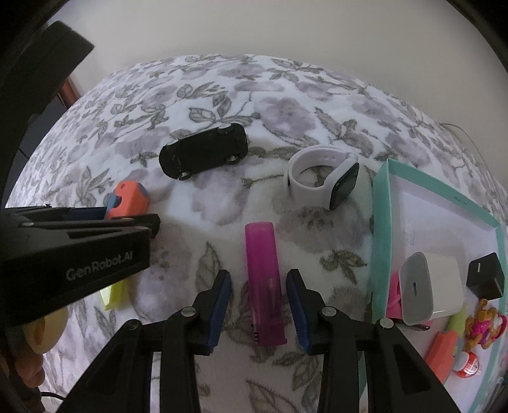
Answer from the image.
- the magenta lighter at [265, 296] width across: 2 cm.
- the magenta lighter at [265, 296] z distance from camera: 11 cm.
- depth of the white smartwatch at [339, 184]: 12 cm.
